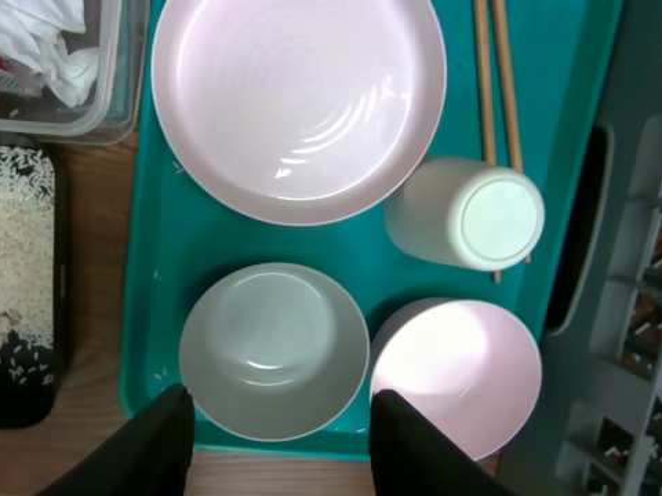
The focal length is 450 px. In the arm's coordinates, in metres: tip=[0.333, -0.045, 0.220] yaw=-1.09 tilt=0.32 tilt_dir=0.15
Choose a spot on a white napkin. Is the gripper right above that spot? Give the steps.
White napkin: pixel (11, 28)
Where the gripper would land: (249, 248)
Error right in the picture ≈ -0.128 m
Error up in the picture ≈ 0.127 m
Picture right, in the arm's axes = (cos(yaw), sin(yaw)) = (cos(-1.09), sin(-1.09)) = (0.462, -0.887)
Picture up, in the arm's axes = (-sin(yaw), cos(yaw)) = (0.887, 0.462)
Move = error right * picture right + error up * picture up = -0.128 * (0.462, -0.887) + 0.127 * (0.887, 0.462) = (0.054, 0.172) m
Target = tip + move = (0.333, -0.045) + (0.054, 0.172) = (0.387, 0.127) m
Distance to move = sqrt(0.054^2 + 0.172^2) = 0.180 m
Lined up (within 0.02 m)? 0.180 >= 0.02, so no
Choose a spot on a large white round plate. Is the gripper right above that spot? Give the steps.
Large white round plate: pixel (299, 81)
Where the gripper would land: (249, 248)
Error right in the picture ≈ 0.033 m
Error up in the picture ≈ 0.113 m
Picture right, in the arm's axes = (cos(yaw), sin(yaw)) = (cos(-1.09), sin(-1.09)) = (0.462, -0.887)
Picture up, in the arm's axes = (-sin(yaw), cos(yaw)) = (0.887, 0.462)
Move = error right * picture right + error up * picture up = 0.033 * (0.462, -0.887) + 0.113 * (0.887, 0.462) = (0.115, 0.023) m
Target = tip + move = (0.333, -0.045) + (0.115, 0.023) = (0.448, -0.022) m
Distance to move = sqrt(0.115^2 + 0.023^2) = 0.117 m
Lined up (within 0.02 m)? 0.117 >= 0.02, so no
